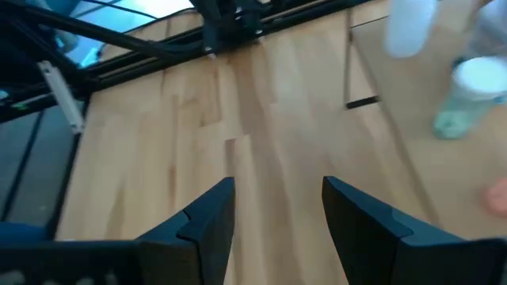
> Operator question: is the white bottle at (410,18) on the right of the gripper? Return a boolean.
true
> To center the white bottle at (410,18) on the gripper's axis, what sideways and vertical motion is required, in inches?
Move 4.4 inches to the right and 3.0 inches up.
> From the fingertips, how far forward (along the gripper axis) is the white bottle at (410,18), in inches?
The white bottle at (410,18): 5.1 inches.
